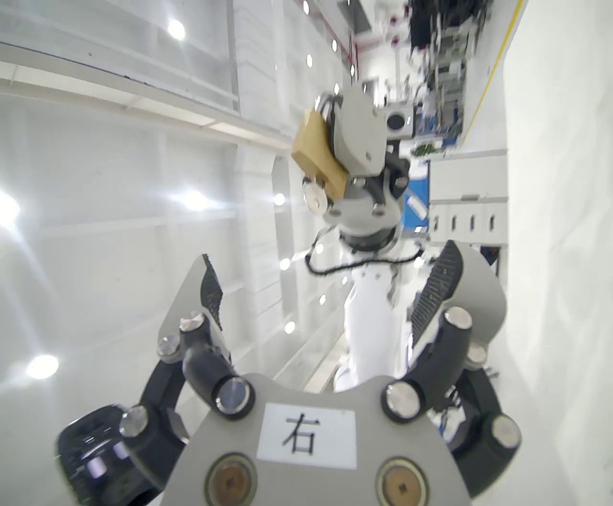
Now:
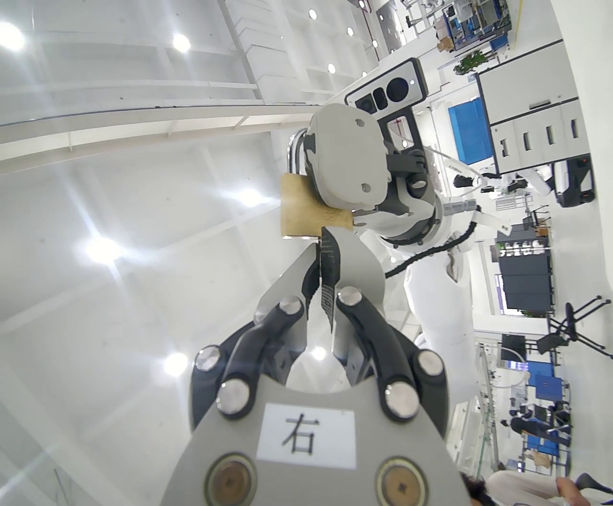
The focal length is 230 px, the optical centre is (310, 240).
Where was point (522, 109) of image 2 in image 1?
[456, 196]
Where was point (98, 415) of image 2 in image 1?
out of view
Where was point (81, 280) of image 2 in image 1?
out of view
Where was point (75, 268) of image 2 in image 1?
out of view
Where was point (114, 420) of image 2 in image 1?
out of view
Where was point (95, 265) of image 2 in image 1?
out of view
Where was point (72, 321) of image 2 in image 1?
out of view
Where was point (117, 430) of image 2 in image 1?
out of view
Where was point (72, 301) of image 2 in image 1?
out of view
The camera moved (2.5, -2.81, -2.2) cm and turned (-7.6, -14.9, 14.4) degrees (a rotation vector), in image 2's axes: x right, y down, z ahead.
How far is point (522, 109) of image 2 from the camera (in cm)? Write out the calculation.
Match in image 1: (456, 196)
Lens distortion: too large to triangulate
Depth by eye: about 121.6 cm
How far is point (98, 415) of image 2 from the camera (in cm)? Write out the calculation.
Match in image 1: out of view, so can't triangulate
Depth by eye: about 217.0 cm
